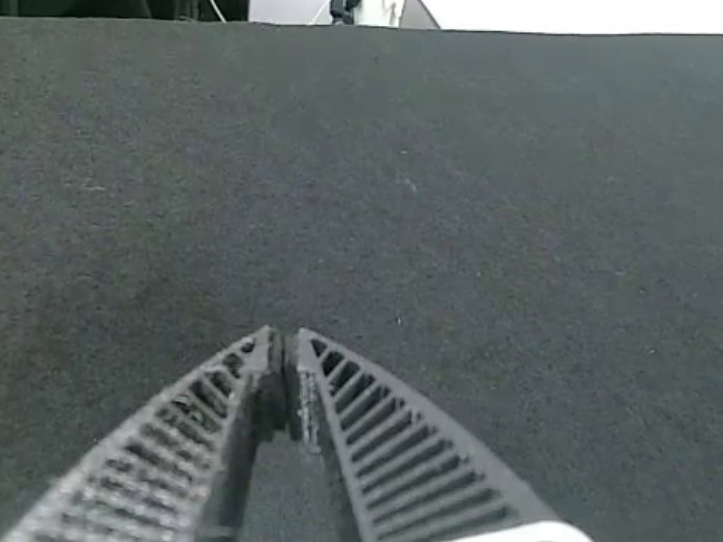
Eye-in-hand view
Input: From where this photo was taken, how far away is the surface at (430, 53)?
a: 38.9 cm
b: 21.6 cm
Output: a
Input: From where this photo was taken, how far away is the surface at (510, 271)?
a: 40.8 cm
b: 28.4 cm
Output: b
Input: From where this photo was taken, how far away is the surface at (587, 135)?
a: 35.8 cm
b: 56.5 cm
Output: a
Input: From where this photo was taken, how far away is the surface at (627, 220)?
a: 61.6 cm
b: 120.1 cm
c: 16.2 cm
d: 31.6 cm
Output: d
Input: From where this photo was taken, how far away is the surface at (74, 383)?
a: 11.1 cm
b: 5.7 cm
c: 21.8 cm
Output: c
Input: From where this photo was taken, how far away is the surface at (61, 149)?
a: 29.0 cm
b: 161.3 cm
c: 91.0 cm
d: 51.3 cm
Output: a
